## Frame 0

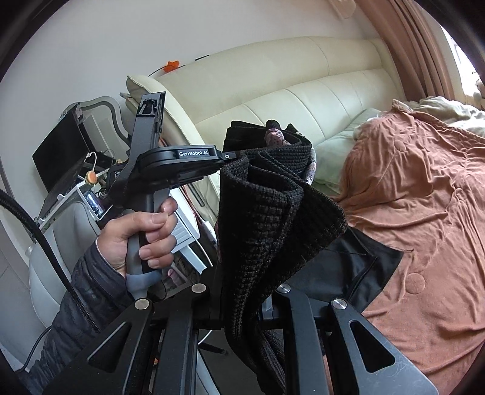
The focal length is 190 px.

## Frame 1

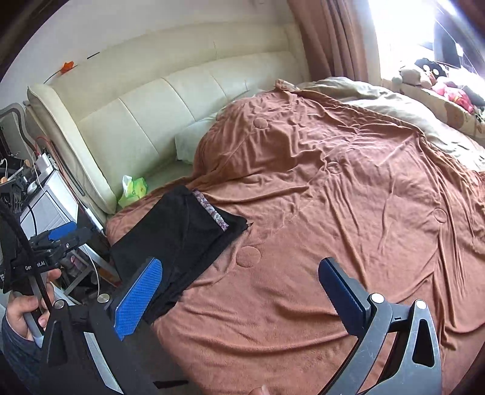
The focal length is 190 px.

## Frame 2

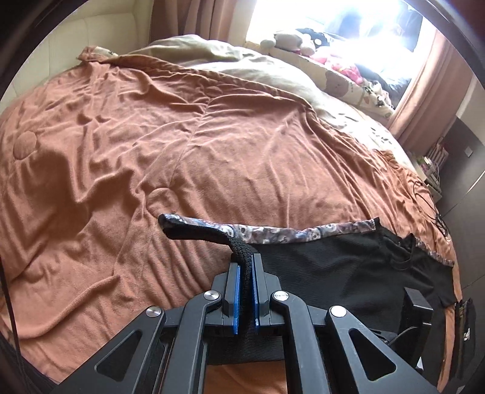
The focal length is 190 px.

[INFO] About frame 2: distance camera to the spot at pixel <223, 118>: 43.1 centimetres.
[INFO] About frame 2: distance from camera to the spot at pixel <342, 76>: 96.0 centimetres.
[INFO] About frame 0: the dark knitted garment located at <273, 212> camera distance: 5.7 centimetres.
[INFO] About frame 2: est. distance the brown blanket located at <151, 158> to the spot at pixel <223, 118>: 22.7 centimetres.
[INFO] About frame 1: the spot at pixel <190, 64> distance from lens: 82.0 centimetres.
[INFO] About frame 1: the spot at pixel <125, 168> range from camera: 70.4 centimetres.
